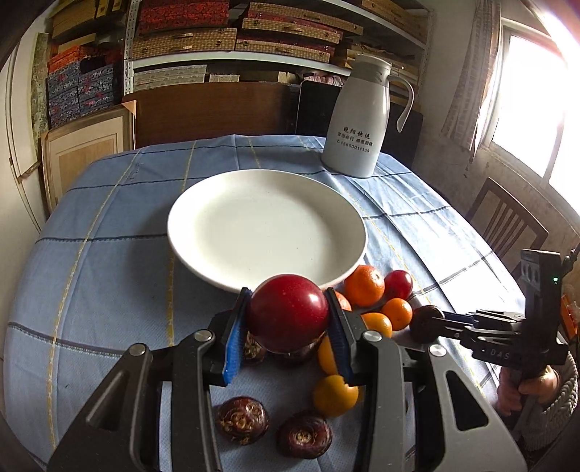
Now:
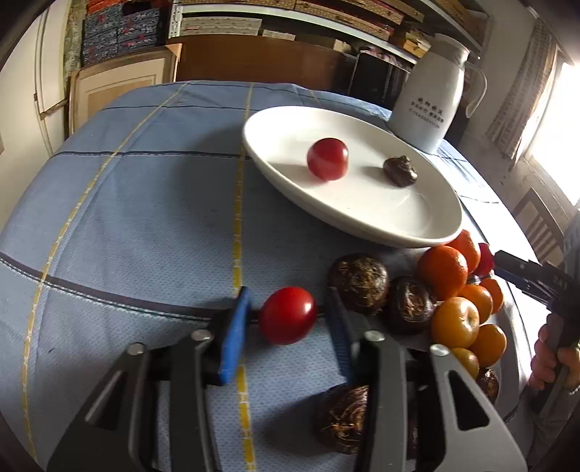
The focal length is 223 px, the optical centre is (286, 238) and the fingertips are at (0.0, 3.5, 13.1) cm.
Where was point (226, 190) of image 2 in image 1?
[163, 267]
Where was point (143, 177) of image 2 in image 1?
[108, 262]
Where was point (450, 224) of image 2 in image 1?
[349, 262]
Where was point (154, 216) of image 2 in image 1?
[118, 293]
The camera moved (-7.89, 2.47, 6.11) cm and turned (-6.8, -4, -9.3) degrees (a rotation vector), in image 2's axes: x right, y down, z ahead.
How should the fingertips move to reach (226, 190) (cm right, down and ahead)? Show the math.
Same point in image 1: (163, 267)
Lens distortion: too large to triangulate
Depth by eye ≈ 18.4 cm
Right of the camera ≈ -5.2 cm
Down from the camera ≈ -4.2 cm
Offset = (right, down, depth) - fingertips = (-5.2, -4.2, 18.4) - (0.0, 3.5, 13.1) = (-5.2, -7.7, 5.3) cm
If I closed now, would that point be between the fingertips? no
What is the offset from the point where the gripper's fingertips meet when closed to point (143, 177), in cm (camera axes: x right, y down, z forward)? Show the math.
Same point in image 1: (108, 262)
Lens distortion: too large to triangulate
Depth by eye ≈ 17.3 cm
Right of the camera ≈ -13.6 cm
Down from the camera ≈ -5.7 cm
Offset = (right, down, depth) - fingertips = (-13.6, -5.7, 17.3) - (0.0, 3.5, 13.1) = (-13.6, -9.2, 4.2) cm
If I closed now, would that point be between the fingertips? no
